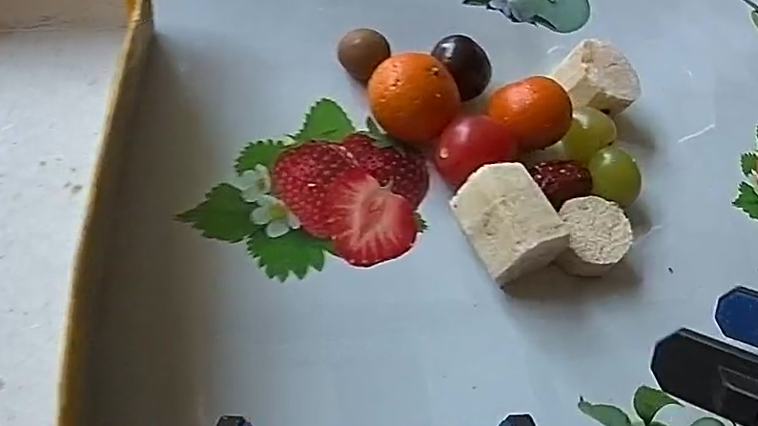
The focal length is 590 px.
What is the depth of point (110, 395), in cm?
16.7
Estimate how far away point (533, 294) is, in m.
0.216
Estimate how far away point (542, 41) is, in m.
0.279
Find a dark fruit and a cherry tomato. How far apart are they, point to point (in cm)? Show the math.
Dark fruit: pixel (469, 65), depth ≈ 23.3 cm
Cherry tomato: pixel (469, 142), depth ≈ 21.0 cm
Gap across the image ≈ 4.0 cm
Depth gap = 23.3 − 21.0 = 2.3 cm
Distance = √(gap across the image² + depth gap²) = √(4.0² + 2.3²) = 4.6 cm
